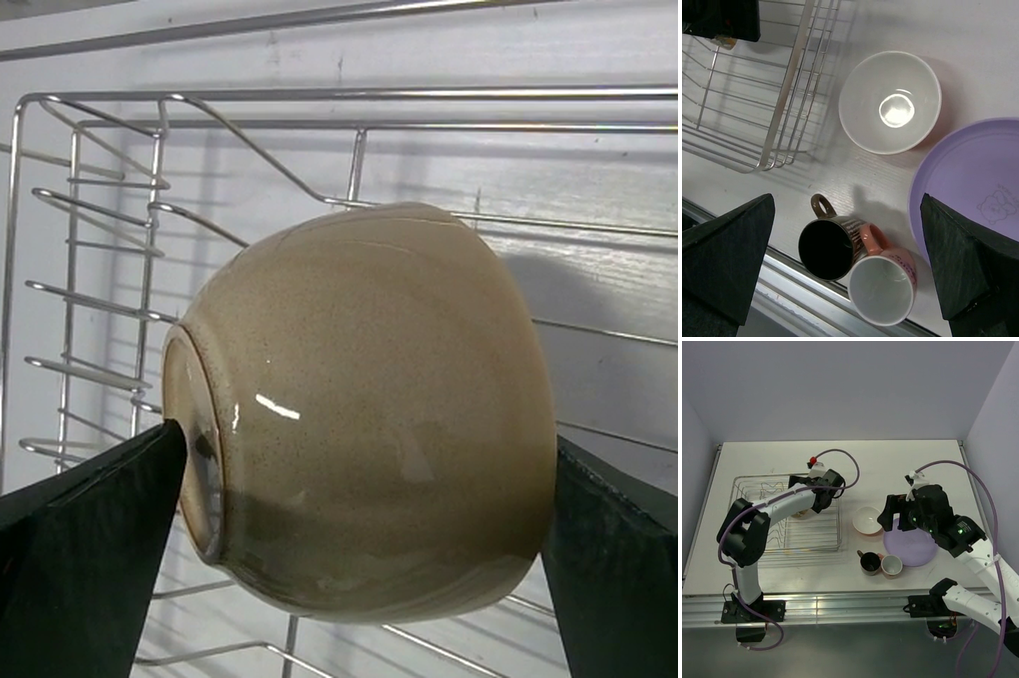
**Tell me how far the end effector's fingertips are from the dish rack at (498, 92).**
About 13.9cm.

